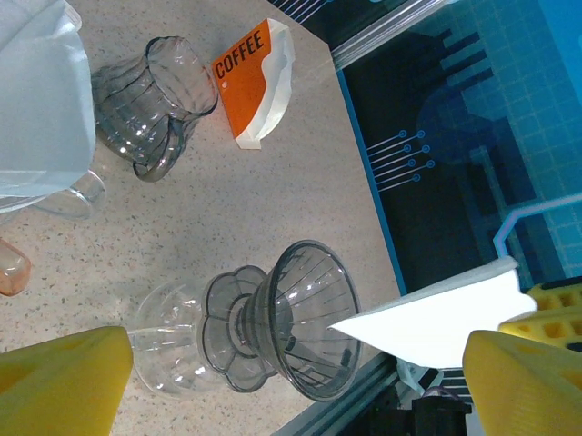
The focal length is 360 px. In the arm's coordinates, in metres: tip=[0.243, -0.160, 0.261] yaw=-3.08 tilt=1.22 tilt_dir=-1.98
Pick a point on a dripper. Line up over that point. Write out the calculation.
Dripper: pixel (305, 318)
Going straight down, the gripper lands at: (2, 385)
Error right in the image ≈ 0.138 m
Error up in the image ≈ 0.051 m
Image right, in the arm's axes = (cos(yaw), sin(yaw)) = (cos(-3.08), sin(-3.08)) = (-0.998, -0.062)
Image up, in the arm's axes = (-sin(yaw), cos(yaw)) = (0.062, -0.998)
Move = error right × image right + error up × image up = 0.138 × (-0.998, -0.062) + 0.051 × (0.062, -0.998) = (-0.135, -0.059) m
Goal = tip + move = (0.243, -0.160) + (-0.135, -0.059) = (0.108, -0.219) m
Length of the move = √((-0.135)² + (-0.059)²) = 0.147 m
Lined up already (within 0.02 m)? 0.147 ≥ 0.02, so no
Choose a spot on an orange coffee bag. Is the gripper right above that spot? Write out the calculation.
Orange coffee bag: pixel (255, 77)
Going straight down, the gripper lands at: (2, 385)
Error right in the image ≈ 0.126 m
Error up in the image ≈ 0.364 m
Image right, in the arm's axes = (cos(yaw), sin(yaw)) = (cos(-3.08), sin(-3.08)) = (-0.998, -0.062)
Image up, in the arm's axes = (-sin(yaw), cos(yaw)) = (0.062, -0.998)
Move = error right × image right + error up × image up = 0.126 × (-0.998, -0.062) + 0.364 × (0.062, -0.998) = (-0.103, -0.371) m
Goal = tip + move = (0.243, -0.160) + (-0.103, -0.371) = (0.140, -0.531) m
Length of the move = √((-0.103)² + (-0.371)²) = 0.385 m
Lined up (within 0.02 m)? 0.385 ≥ 0.02, so no
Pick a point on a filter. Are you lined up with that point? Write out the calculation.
Filter: pixel (446, 313)
Going straight down, the gripper lands at: (2, 385)
Error right in the image ≈ 0.148 m
Error up in the image ≈ 0.040 m
Image right, in the arm's axes = (cos(yaw), sin(yaw)) = (cos(-3.08), sin(-3.08)) = (-0.998, -0.062)
Image up, in the arm's axes = (-sin(yaw), cos(yaw)) = (0.062, -0.998)
Move = error right × image right + error up × image up = 0.148 × (-0.998, -0.062) + 0.040 × (0.062, -0.998) = (-0.145, -0.049) m
Goal = tip + move = (0.243, -0.160) + (-0.145, -0.049) = (0.098, -0.209) m
Length of the move = √((-0.145)² + (-0.049)²) = 0.153 m
Lined up (within 0.02 m)? 0.153 ≥ 0.02, so no
